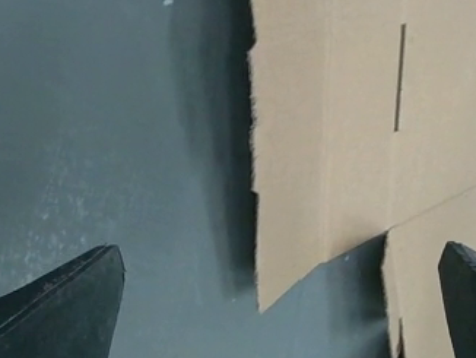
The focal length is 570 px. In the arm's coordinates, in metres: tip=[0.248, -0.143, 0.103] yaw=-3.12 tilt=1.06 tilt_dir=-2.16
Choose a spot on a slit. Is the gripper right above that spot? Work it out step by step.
Slit: at (399, 100)
Spot straight below the gripper: (106, 224)
Offset right in the image ≈ 0.173 m
Offset up in the image ≈ 0.053 m
Image right, in the arm's axes = (cos(yaw), sin(yaw)) = (cos(-3.12), sin(-3.12)) = (-1.000, -0.022)
Image up, in the arm's axes = (-sin(yaw), cos(yaw)) = (0.022, -1.000)
Move = offset right × image right + offset up × image up = 0.173 × (-1.000, -0.022) + 0.053 × (0.022, -1.000) = (-0.172, -0.057) m
Target = tip + move = (0.248, -0.143) + (-0.172, -0.057) = (0.076, -0.200) m
Distance to move = √((-0.172)² + (-0.057)²) = 0.181 m
Lined up (within 0.02 m)? 0.181 ≥ 0.02, so no
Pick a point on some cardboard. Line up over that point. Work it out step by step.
Cardboard: at (460, 37)
Spot straight below the gripper: (106, 224)
Offset right in the image ≈ 0.231 m
Offset up in the image ≈ 0.094 m
Image right, in the arm's axes = (cos(yaw), sin(yaw)) = (cos(-3.12), sin(-3.12)) = (-1.000, -0.022)
Image up, in the arm's axes = (-sin(yaw), cos(yaw)) = (0.022, -1.000)
Move = offset right × image right + offset up × image up = 0.231 × (-1.000, -0.022) + 0.094 × (0.022, -1.000) = (-0.229, -0.099) m
Target = tip + move = (0.248, -0.143) + (-0.229, -0.099) = (0.019, -0.242) m
Distance to move = √((-0.229)² + (-0.099)²) = 0.249 m
Already lined up (within 0.02 m)? 0.249 ≥ 0.02, so no
